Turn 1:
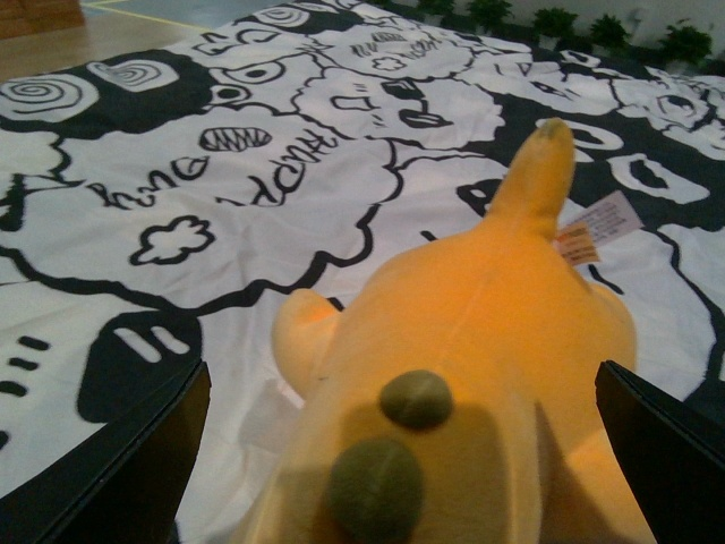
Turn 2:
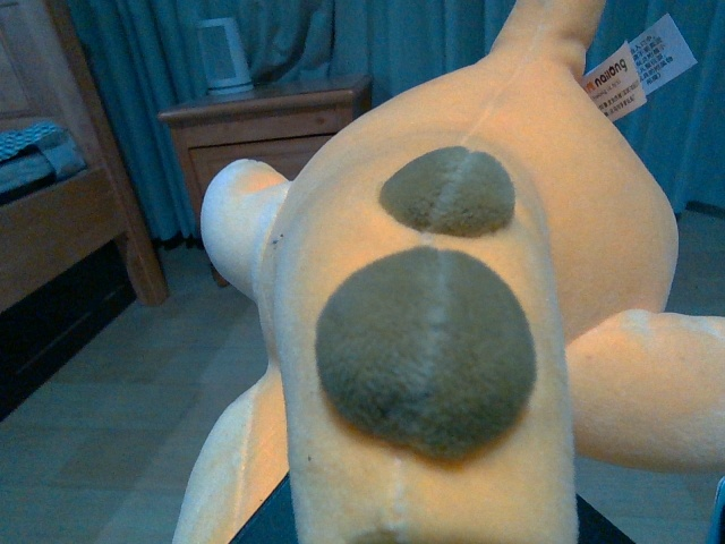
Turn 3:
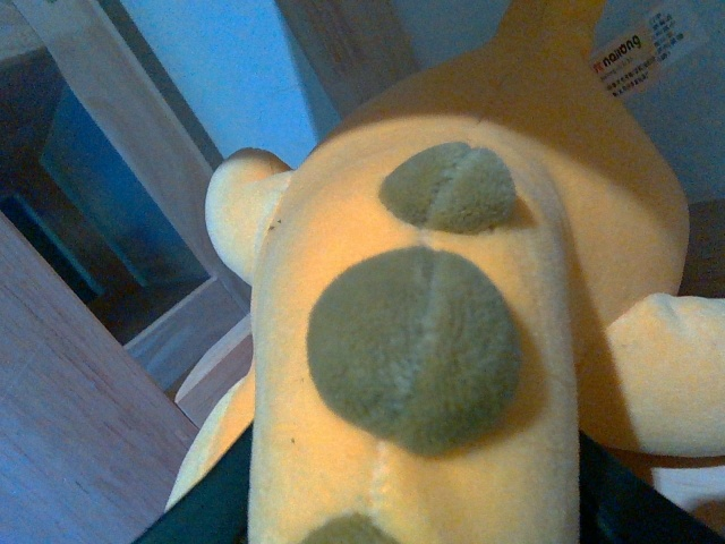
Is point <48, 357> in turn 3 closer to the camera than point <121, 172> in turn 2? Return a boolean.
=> true
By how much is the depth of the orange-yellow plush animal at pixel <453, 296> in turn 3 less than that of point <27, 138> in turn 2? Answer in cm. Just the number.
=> 93.6
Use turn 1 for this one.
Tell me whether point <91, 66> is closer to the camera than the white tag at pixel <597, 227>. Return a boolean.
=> false
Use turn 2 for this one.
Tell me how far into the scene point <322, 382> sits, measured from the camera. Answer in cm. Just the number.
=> 7.4
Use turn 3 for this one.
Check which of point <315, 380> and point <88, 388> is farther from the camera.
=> point <88, 388>
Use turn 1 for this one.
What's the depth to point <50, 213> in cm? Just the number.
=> 36.3
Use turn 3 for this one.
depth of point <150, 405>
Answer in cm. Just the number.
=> 17.9
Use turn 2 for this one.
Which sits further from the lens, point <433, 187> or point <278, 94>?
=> point <278, 94>
